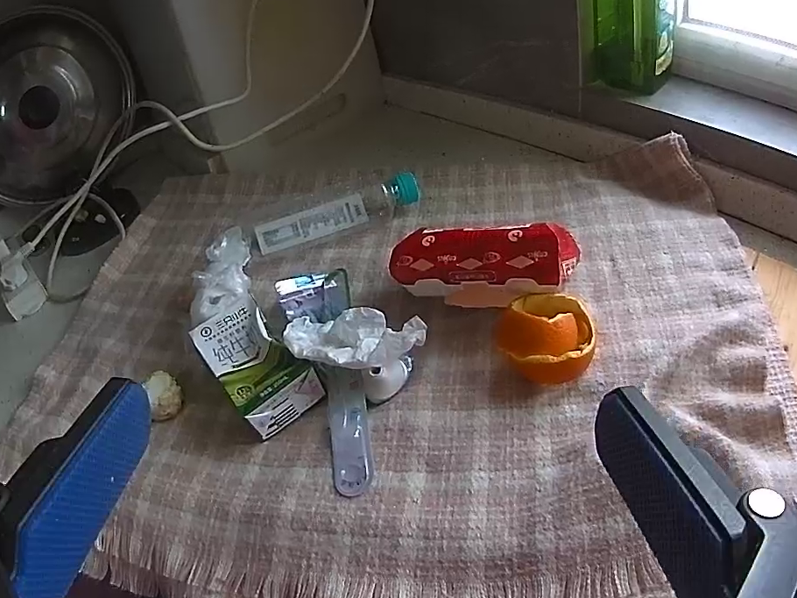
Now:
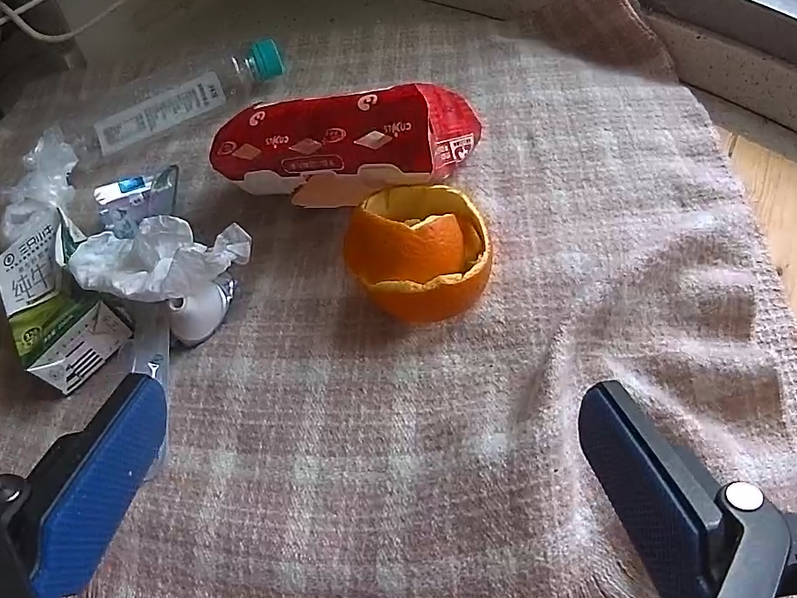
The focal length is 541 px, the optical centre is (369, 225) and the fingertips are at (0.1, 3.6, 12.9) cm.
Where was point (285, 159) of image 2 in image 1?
[451, 271]
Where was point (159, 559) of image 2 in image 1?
[368, 550]
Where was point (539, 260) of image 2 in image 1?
[623, 344]
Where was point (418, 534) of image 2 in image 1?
[562, 511]
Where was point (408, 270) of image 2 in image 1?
[546, 348]
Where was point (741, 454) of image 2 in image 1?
[759, 459]
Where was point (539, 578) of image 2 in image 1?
[638, 536]
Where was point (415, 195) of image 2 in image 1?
[542, 300]
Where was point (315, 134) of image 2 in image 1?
[476, 256]
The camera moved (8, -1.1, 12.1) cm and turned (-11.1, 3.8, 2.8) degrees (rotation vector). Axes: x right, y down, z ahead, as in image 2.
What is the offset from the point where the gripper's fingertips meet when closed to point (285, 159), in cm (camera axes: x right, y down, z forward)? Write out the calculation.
In image 1: (451, 271)
Lens distortion: small
Without the rotation = (451, 271) rotated by (11.1, -3.8, -2.8) degrees = (414, 163)
Shift in x = 414 − 285 = 129 px
Pixels from centre = 414 − 369 = 45 px
Depth = (focal length × move right − pixels from centre × move ahead) ÷ shift = (541 × 8 − 45 × 12.1) ÷ 129 = (4328 − 544.5) ÷ 129 = 3783.5 ÷ 129 = 29.3 cm
Right of the camera = (x − centre x) × depth ÷ focal length = (285 − 369) × 29.3 ÷ 541 = -4.5 cm
Down from the camera = (y − centre y) × depth ÷ focal length = (159 − 225) × 29.3 ÷ 541 = -3.6 cm
From the fingertips = (right, down, depth) − fingertips = (-4.5, -3.6, 29.3) − (0.1, 3.6, 12.9) = (-4.6, -7.2, 16.4) cm
Is that point where the fingertips would close? no
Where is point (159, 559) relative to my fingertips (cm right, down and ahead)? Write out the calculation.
In image 1: (368, 550)
Lens distortion: too large to triangulate
Depth by eye ≈ 19.3 cm
Right of the camera ≈ -9.3 cm
Down from the camera ≈ 14.8 cm
From the fingertips = (right, down, depth) − fingertips = (-9.3, 14.8, 19.3) − (0.1, 3.6, 12.9) = (-9.4, 11.2, 6.4) cm
Is that point where the fingertips would close? no
